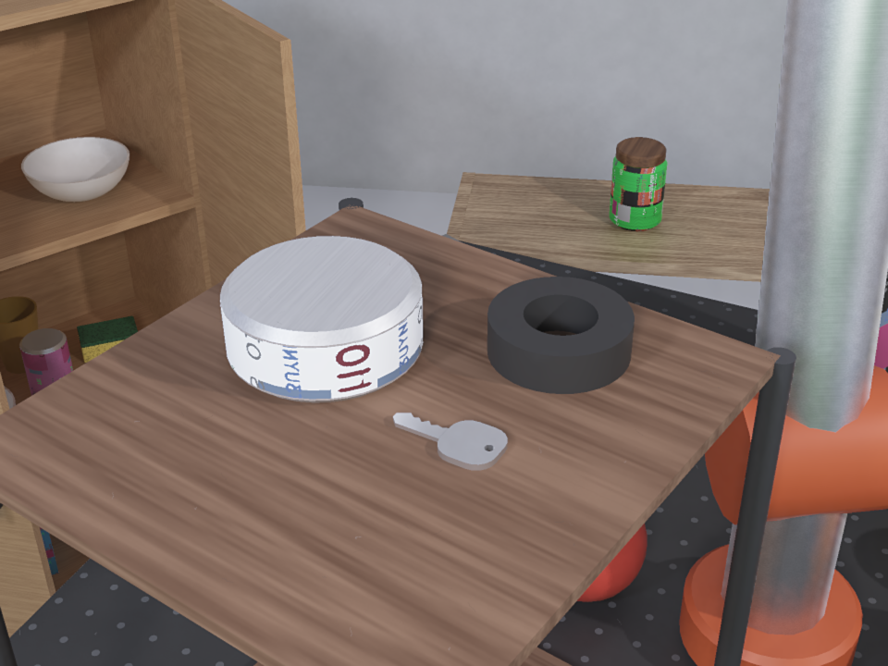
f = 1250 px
1. Depth reading at the can at [322, 318]?
50.4cm
2. What's the range from the camera to the spot at [725, 511]?
67.5cm
3. the key at [460, 440] or the spot at [650, 136] nearer to camera
the key at [460, 440]
4. Distance from camera to the spot at [535, 161]: does it exceed 100cm?
yes
5. Looking at this photo, what's the depth of the spot at [836, 6]?
54.2cm
